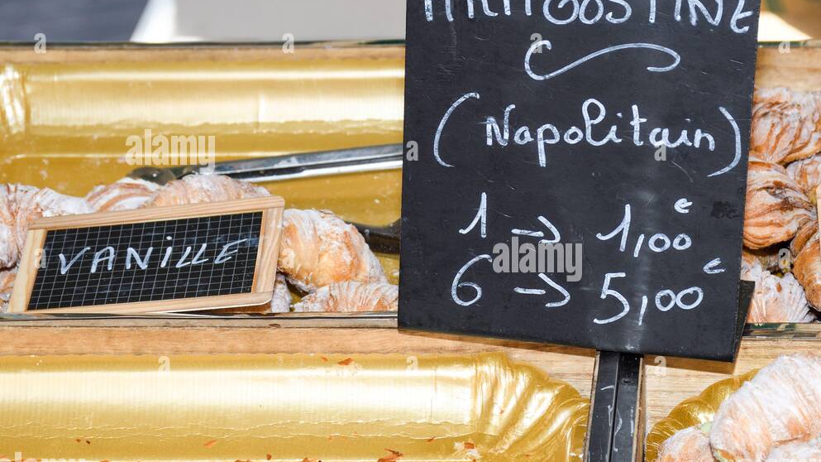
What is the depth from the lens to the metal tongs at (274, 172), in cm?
110.1
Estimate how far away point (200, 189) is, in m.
1.034
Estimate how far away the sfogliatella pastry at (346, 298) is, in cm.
99.7
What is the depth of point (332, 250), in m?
1.013
